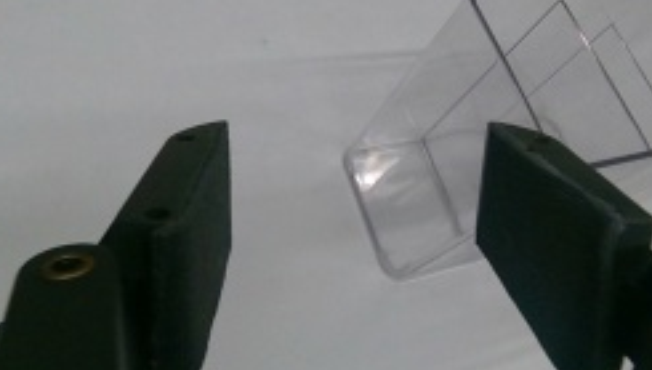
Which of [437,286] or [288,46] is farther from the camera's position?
[288,46]

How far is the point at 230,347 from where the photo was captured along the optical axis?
0.655 ft

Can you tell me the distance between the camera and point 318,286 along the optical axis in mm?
220

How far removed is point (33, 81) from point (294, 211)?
0.112 meters

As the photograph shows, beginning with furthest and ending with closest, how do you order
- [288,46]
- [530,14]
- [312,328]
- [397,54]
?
[397,54] > [288,46] > [312,328] > [530,14]

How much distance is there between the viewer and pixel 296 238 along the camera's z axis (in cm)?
22.6

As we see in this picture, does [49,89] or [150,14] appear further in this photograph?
[150,14]

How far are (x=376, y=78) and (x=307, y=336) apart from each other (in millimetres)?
127

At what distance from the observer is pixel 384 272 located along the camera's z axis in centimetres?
23.1

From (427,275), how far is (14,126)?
0.168 m

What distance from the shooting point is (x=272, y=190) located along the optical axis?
9.07 inches

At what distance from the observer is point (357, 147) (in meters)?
0.243

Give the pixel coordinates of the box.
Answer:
(552, 110)

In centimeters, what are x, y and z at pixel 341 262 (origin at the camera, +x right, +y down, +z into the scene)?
(0.6, 3.0, 22.7)

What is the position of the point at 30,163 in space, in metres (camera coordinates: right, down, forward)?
(-0.105, -0.008, 0.202)

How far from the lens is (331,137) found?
25.1 centimetres

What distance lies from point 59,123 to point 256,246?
0.087 meters

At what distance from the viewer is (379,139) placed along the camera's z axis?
0.753ft
